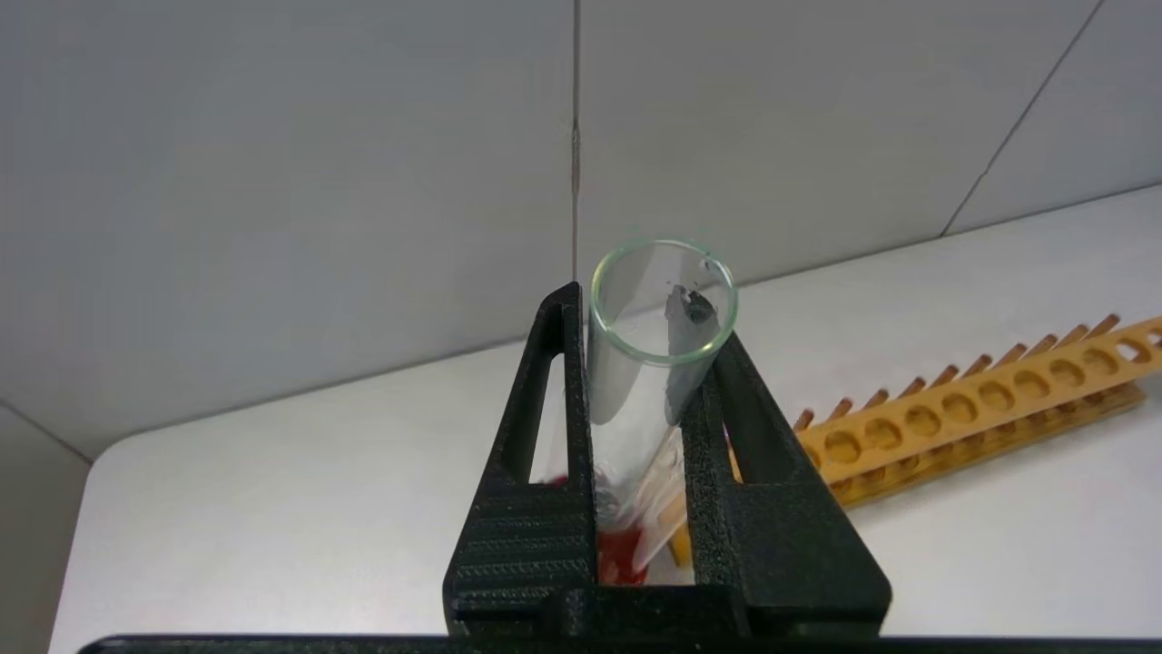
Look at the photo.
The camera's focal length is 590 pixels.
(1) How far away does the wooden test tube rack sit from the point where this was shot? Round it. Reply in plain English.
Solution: The distance between the lens and the wooden test tube rack is 0.36m.
